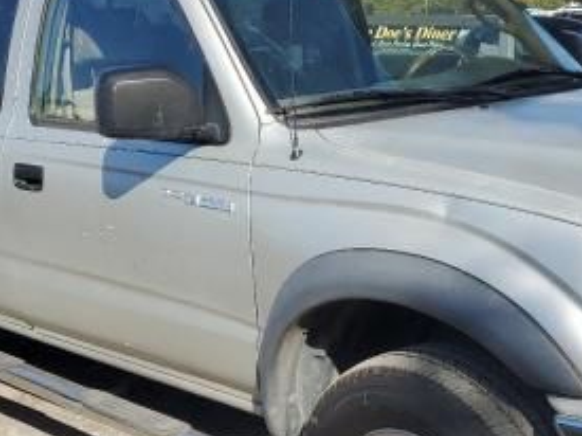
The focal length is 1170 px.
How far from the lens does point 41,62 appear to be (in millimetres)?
4142

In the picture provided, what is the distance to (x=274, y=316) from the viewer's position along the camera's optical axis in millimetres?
3110

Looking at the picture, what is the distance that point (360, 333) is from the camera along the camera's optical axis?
3251mm

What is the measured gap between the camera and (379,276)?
9.14ft

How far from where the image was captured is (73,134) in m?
3.89

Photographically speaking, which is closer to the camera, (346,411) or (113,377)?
(346,411)

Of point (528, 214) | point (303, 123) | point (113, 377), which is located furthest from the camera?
point (113, 377)

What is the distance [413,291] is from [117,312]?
135cm

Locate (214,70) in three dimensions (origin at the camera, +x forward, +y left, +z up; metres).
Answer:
(3.40, 0.21, 0.41)

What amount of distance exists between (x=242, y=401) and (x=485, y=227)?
1.14 metres

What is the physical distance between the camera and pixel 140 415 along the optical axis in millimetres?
3692

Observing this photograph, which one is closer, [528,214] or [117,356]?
[528,214]

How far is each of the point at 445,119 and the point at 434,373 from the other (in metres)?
0.88

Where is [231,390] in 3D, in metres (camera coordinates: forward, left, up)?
(3.47, 0.18, -0.51)

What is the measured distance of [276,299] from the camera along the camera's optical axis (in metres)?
3.12

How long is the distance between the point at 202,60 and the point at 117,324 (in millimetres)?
901

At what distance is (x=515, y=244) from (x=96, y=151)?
5.41ft

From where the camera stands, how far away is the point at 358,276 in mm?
2839

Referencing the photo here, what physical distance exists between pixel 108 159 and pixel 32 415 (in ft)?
6.50

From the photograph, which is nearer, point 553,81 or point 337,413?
point 337,413

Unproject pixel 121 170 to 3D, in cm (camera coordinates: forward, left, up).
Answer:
(361, 51, 14)

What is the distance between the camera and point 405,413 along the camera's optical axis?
8.93 ft

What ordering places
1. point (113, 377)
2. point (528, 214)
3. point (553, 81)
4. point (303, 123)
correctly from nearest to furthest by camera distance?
point (528, 214)
point (303, 123)
point (553, 81)
point (113, 377)
